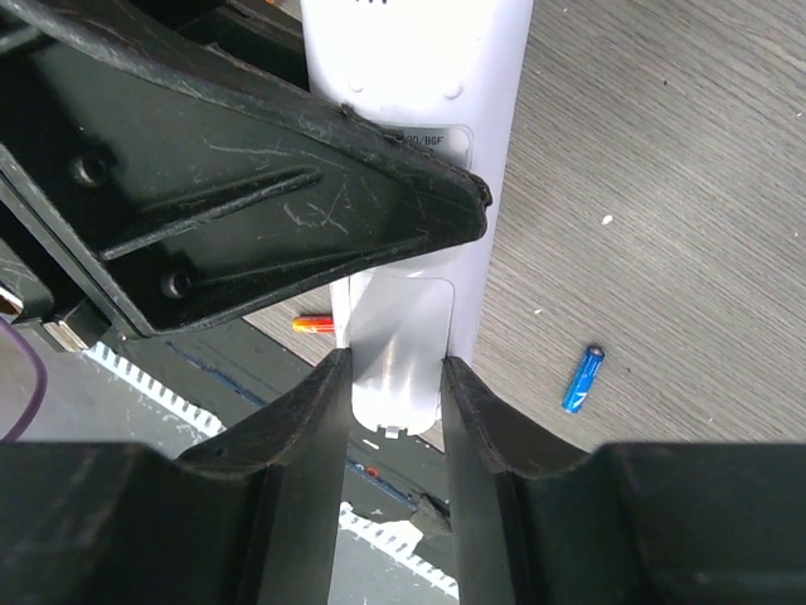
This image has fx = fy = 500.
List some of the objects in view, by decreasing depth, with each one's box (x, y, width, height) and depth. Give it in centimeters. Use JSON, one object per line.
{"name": "orange battery", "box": [292, 315, 43, 19], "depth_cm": 31.3}
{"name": "blue battery", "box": [563, 345, 41, 68], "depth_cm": 27.5}

